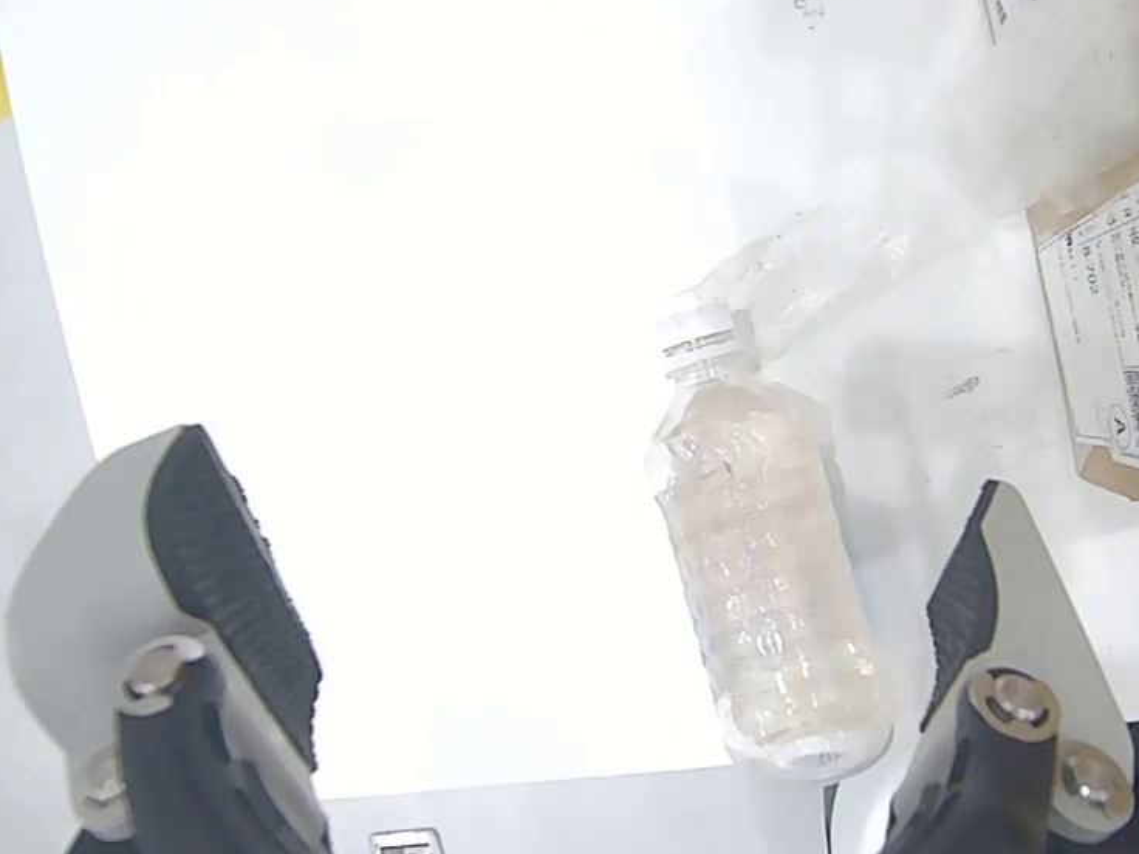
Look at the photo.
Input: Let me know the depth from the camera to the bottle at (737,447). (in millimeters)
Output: About 284 millimeters from the camera.
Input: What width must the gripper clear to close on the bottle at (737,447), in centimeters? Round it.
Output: Around 6 centimeters, I'd say.
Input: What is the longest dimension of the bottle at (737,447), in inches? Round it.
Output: Roughly 7 inches at its longest.
